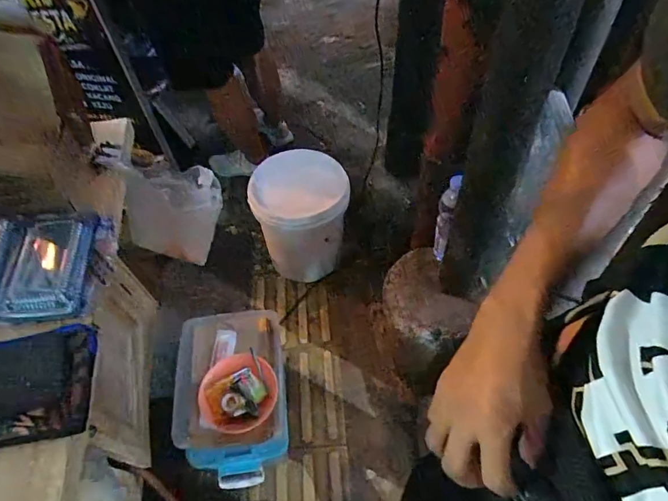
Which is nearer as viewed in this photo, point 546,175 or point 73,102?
point 73,102

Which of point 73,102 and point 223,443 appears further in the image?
point 223,443

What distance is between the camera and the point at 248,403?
0.92 meters

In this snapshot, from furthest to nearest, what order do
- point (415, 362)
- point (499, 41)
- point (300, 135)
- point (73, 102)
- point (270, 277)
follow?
point (300, 135), point (270, 277), point (415, 362), point (499, 41), point (73, 102)

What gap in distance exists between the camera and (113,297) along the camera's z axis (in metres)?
1.05

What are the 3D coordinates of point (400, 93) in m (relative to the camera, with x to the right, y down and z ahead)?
(0.186, -0.439, 1.226)

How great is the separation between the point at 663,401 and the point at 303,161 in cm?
122.9

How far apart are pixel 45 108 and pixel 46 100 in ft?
0.04

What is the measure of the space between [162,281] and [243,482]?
0.72 m

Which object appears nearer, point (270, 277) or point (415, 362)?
point (415, 362)

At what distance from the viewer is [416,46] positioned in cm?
106.4

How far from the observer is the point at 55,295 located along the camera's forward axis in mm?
515

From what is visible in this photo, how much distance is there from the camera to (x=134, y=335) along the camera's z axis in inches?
43.29

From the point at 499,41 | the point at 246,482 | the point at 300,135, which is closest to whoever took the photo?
the point at 499,41

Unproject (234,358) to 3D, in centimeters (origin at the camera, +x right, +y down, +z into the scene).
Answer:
(-22.2, 23.9, 96.4)

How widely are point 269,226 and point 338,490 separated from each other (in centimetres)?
73.9

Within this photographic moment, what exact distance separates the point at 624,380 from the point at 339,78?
1883 mm

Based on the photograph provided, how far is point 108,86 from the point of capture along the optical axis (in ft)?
4.51

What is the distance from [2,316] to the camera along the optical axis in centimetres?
50.7

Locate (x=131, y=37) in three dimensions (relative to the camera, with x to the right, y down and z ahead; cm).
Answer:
(-63.0, -66.3, 134.5)

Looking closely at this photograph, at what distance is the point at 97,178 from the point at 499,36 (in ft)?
2.11

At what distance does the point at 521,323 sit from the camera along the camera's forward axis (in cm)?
35.5

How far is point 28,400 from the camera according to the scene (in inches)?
17.74
